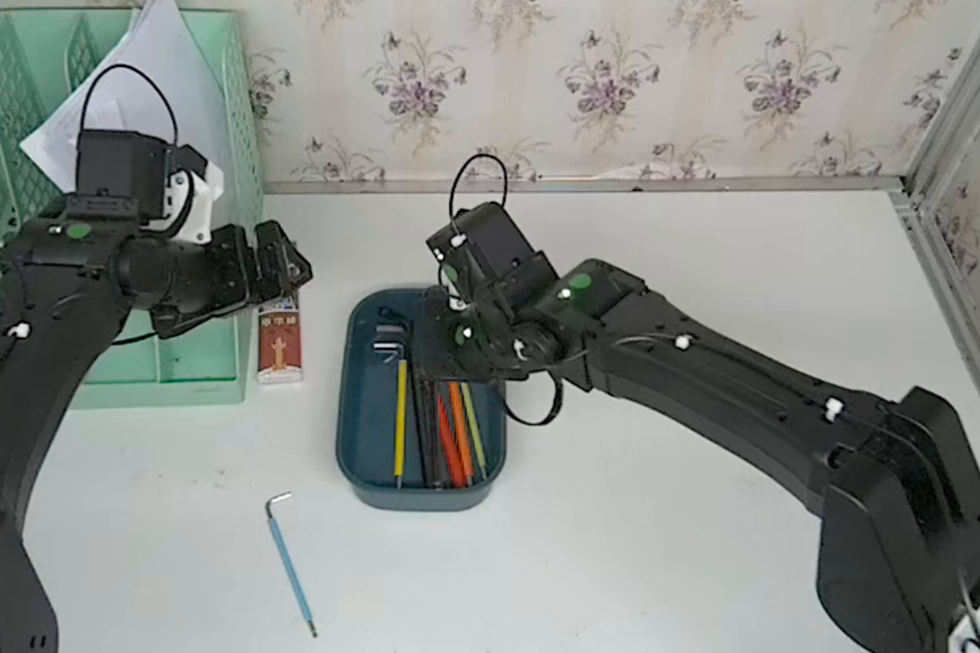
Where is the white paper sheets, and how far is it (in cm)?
(153, 80), 75.5 cm
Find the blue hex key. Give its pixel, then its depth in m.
(281, 550), 0.924 m
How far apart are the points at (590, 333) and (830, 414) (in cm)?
15.4
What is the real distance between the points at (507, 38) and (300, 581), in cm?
63.9
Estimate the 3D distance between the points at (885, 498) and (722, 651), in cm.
44.2
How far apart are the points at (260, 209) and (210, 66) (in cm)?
20.6
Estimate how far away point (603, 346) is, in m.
0.62
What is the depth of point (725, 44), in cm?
113.5
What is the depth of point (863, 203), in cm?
122.8
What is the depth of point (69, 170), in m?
0.90
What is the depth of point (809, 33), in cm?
112.9
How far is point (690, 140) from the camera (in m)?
1.25
